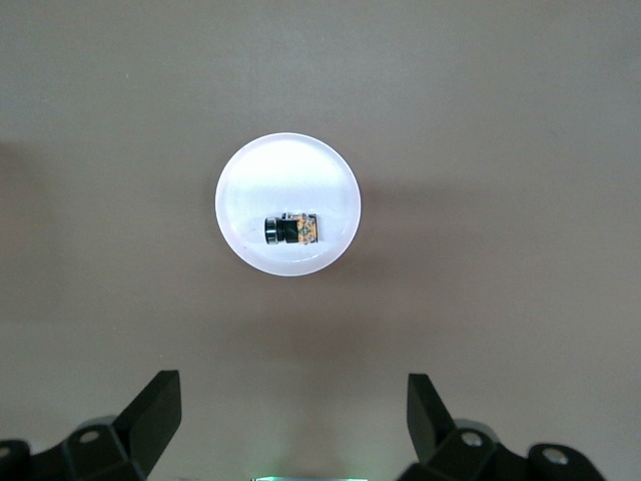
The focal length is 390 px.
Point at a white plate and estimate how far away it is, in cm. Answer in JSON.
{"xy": [283, 172], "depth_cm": 49.7}
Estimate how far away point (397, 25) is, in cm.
44.8
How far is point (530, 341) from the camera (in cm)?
55.8
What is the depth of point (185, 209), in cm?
51.3
